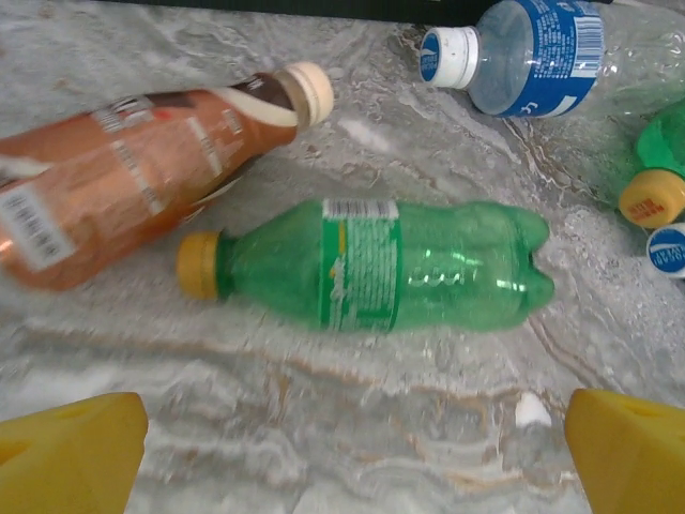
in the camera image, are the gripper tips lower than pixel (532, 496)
No.
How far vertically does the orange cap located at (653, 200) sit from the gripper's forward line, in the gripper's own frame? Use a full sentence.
To line the gripper up with the orange cap located at (653, 200) in its own frame, it must move 0.1 cm up.
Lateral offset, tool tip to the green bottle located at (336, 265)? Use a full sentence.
The lateral offset of the green bottle located at (336, 265) from the gripper fingertips is 0.6 cm to the left.
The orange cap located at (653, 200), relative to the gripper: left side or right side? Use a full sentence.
With respect to the fingers, the orange cap located at (653, 200) is located on the right.
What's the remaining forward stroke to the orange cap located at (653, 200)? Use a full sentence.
The along-axis distance from the fingertips to the orange cap located at (653, 200) works out to 15.4 cm.
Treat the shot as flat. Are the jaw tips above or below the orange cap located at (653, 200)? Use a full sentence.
The jaw tips appear below the orange cap located at (653, 200) in the shot.
